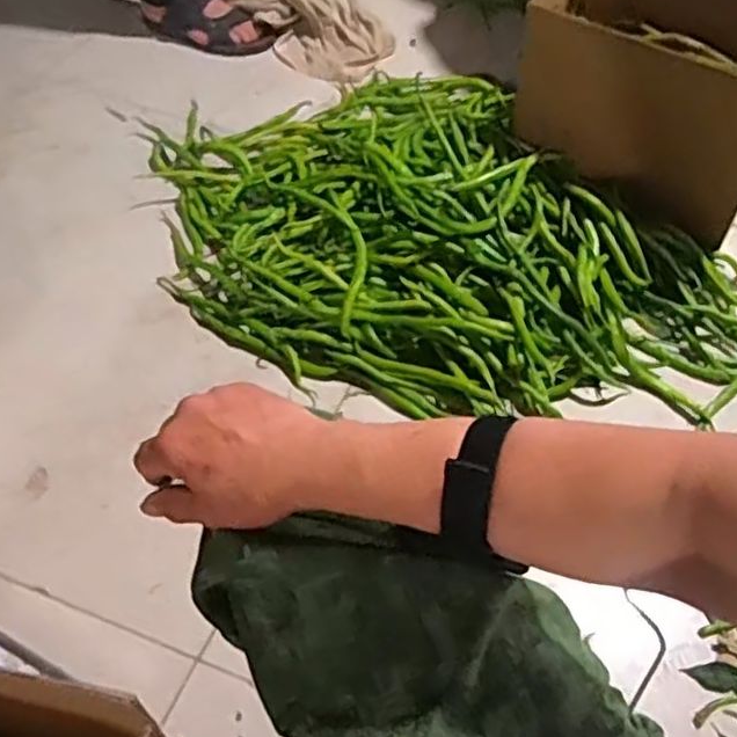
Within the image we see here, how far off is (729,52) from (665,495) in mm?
951

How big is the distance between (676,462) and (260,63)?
1.357 meters

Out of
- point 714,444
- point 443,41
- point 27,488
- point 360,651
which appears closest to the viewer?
point 714,444

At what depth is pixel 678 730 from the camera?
0.766m

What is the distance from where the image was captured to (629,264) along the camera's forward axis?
104.1cm

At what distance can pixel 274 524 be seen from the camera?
0.423 metres

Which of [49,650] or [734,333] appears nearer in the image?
[49,650]

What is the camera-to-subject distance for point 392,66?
1437mm

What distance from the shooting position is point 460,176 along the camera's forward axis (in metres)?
1.082

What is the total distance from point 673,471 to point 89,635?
0.725 metres

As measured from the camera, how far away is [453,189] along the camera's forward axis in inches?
42.55

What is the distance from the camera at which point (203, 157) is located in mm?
1286

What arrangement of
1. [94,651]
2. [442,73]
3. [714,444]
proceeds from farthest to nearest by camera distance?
[442,73]
[94,651]
[714,444]

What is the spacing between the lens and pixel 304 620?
43.9 cm

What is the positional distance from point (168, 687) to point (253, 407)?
50.6cm

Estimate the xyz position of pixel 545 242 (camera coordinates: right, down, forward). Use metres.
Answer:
(0.245, -0.172, 1.054)

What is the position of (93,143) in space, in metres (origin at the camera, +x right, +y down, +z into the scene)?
(-0.449, -0.370, 1.337)

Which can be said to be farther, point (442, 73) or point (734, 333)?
point (442, 73)

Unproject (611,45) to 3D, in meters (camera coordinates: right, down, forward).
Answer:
(0.307, -0.404, 0.964)

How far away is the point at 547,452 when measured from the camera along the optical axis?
13.99 inches

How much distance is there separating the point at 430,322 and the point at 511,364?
0.391 ft

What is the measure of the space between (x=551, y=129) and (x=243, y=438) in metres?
0.841
